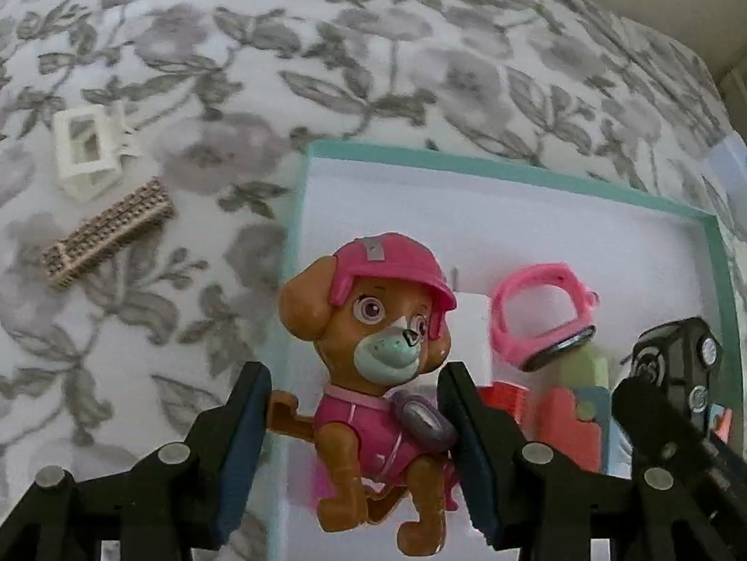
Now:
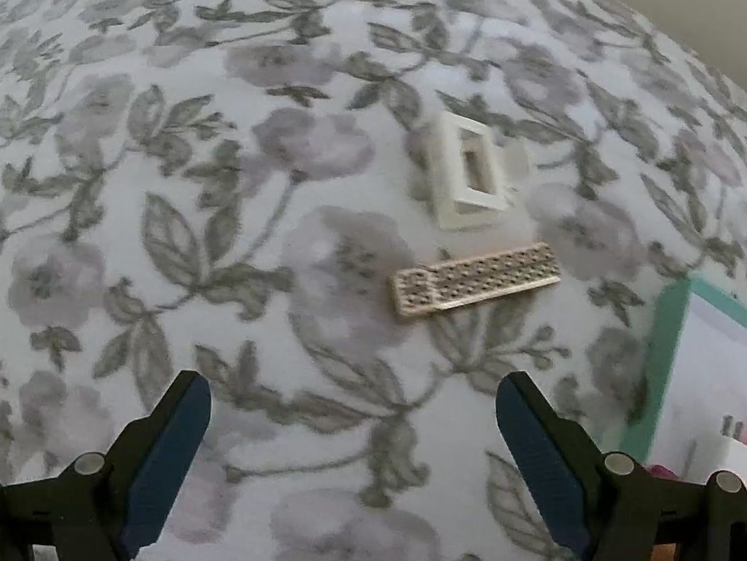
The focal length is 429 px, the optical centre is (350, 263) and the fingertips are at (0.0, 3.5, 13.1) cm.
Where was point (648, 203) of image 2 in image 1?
[285, 96]
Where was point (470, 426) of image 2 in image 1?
[132, 356]
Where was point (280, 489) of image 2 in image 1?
[26, 450]
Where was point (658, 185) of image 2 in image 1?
[303, 74]
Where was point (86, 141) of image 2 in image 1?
out of view
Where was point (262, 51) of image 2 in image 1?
out of view
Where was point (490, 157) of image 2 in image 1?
[99, 129]
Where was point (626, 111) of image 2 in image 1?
[257, 22]
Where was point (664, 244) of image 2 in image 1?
[310, 126]
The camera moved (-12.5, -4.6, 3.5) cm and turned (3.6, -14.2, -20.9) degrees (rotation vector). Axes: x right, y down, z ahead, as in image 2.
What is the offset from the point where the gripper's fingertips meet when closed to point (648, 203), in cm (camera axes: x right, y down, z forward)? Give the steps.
Same point in image 1: (285, 96)
Lens distortion: too large to triangulate
Estimated depth ≈ 21.6 cm
Right of the camera ≈ 18.4 cm
Down from the camera ≈ -3.7 cm
Offset = (right, down, depth) - fingertips = (18.4, -3.7, 21.6) - (0.0, 3.5, 13.1) = (18.4, -7.2, 8.5) cm
Is that point where the fingertips would close? no
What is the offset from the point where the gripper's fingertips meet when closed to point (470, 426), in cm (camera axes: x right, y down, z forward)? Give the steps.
Same point in image 1: (132, 356)
Lens distortion: too large to triangulate
Estimated depth ≈ 17.5 cm
Right of the camera ≈ 5.3 cm
Down from the camera ≈ 7.2 cm
Offset = (right, down, depth) - fingertips = (5.3, 7.2, 17.5) - (0.0, 3.5, 13.1) = (5.3, 3.7, 4.4) cm
Is that point where the fingertips would close? no
